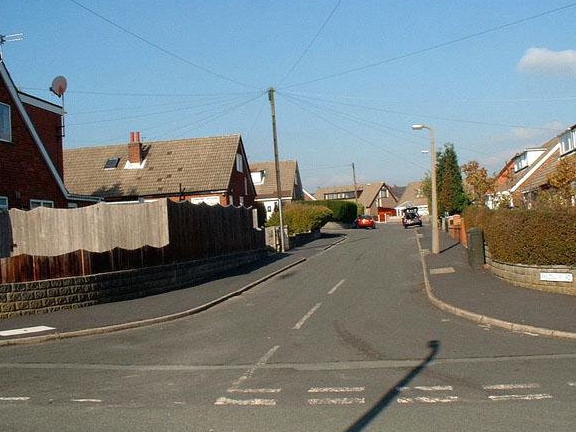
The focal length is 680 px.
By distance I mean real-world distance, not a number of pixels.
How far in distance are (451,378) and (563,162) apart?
2399 centimetres

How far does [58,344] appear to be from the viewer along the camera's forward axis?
13.2 meters

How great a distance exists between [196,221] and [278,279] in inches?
147

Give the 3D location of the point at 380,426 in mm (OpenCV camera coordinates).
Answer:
(934, 2126, 6815)

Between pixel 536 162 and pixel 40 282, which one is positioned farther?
pixel 536 162

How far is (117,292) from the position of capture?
1878 centimetres

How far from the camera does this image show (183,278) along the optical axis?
2267cm

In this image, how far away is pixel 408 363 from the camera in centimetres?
1022

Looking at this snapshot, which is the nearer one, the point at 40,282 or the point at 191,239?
the point at 40,282

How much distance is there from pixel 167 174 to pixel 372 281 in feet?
82.7

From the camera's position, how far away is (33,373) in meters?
10.4

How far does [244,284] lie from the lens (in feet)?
75.1

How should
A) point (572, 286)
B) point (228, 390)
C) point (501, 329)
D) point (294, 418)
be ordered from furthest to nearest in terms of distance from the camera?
point (572, 286) → point (501, 329) → point (228, 390) → point (294, 418)

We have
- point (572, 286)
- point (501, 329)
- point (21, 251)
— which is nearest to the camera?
point (501, 329)

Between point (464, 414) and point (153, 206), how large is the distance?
56.0 feet

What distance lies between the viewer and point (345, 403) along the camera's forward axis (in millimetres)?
7864

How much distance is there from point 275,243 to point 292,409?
3102 cm

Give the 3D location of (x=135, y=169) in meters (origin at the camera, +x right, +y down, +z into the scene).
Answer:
(-10.40, -3.17, 46.46)

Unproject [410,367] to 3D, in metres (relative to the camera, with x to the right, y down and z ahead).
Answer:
(1.80, 2.23, 9.91)

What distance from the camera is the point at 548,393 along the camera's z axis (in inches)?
316

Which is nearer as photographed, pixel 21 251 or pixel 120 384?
pixel 120 384

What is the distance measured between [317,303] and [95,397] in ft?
33.0

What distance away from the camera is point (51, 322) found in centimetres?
1516
